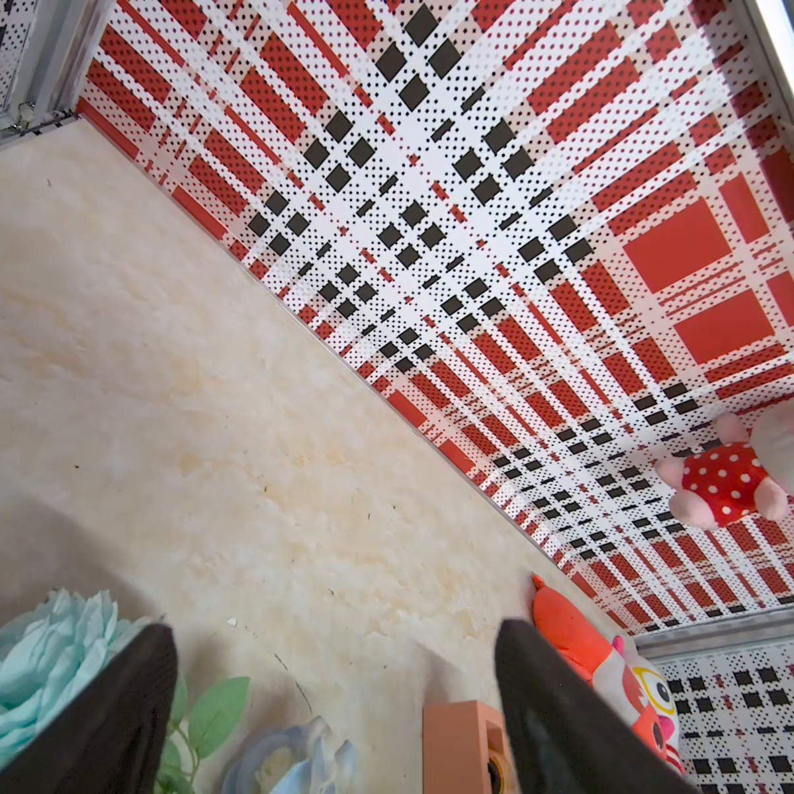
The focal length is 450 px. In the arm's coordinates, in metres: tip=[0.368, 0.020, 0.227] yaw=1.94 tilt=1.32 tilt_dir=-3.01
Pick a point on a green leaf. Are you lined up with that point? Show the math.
Green leaf: at (219, 709)
Going straight down, the gripper lands at: (26, 753)
Error right in the image ≈ 0.095 m
Error up in the image ≈ 0.027 m
Image right, in the arm's axes = (cos(yaw), sin(yaw)) = (cos(1.94), sin(1.94)) = (-0.361, 0.933)
Image up, in the arm's axes = (-sin(yaw), cos(yaw)) = (-0.933, -0.361)
Move = error right × image right + error up × image up = 0.095 × (-0.361, 0.933) + 0.027 × (-0.933, -0.361) = (-0.059, 0.079) m
Target = tip + move = (0.368, 0.020) + (-0.059, 0.079) = (0.309, 0.099) m
Length of the move = √((-0.059)² + 0.079²) = 0.099 m
Lined up (within 0.02 m)? 0.099 ≥ 0.02, so no
